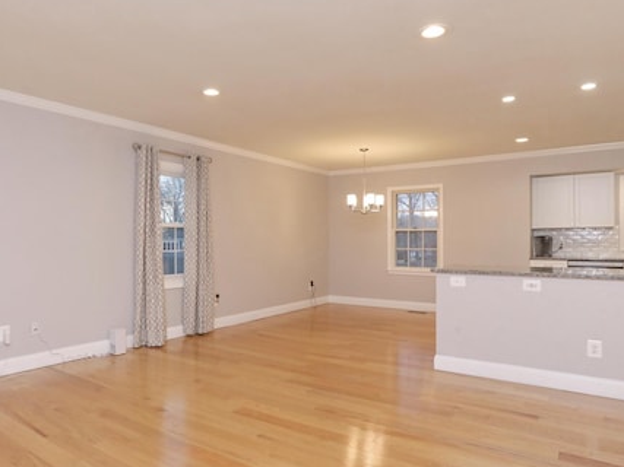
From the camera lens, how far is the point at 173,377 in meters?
3.99

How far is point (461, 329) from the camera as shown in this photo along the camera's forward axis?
452 centimetres

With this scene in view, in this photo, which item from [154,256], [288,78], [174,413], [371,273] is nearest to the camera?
[174,413]

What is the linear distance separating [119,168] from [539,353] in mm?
4415

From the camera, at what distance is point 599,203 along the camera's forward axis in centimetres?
710

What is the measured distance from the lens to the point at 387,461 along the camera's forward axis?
103 inches

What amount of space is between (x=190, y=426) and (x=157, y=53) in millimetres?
2563

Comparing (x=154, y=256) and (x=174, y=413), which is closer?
(x=174, y=413)

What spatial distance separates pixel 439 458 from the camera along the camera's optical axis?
2.68 metres

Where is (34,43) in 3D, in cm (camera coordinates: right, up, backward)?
(-186, 128, -298)

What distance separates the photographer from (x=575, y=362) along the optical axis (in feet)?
13.4

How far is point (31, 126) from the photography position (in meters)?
4.15

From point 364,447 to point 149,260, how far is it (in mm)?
3243

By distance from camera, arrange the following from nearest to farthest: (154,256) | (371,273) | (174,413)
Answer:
(174,413), (154,256), (371,273)

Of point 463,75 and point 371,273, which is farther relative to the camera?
point 371,273

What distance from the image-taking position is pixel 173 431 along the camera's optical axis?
2.87 meters

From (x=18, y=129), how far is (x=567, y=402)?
5.10m

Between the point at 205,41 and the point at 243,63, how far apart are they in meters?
0.44

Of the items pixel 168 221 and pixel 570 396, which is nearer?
pixel 570 396

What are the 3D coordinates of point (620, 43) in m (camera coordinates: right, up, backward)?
(2.01, 1.26, -3.42)

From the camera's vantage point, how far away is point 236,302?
6567 mm

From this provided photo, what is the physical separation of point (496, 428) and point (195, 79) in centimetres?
335

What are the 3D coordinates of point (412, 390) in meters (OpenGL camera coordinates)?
(0.79, -1.27, -3.89)
